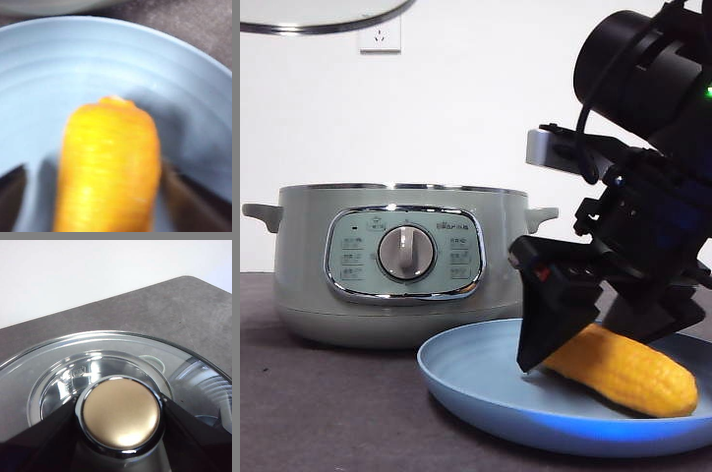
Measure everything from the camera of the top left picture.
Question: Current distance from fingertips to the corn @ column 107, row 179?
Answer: 3.5 cm.

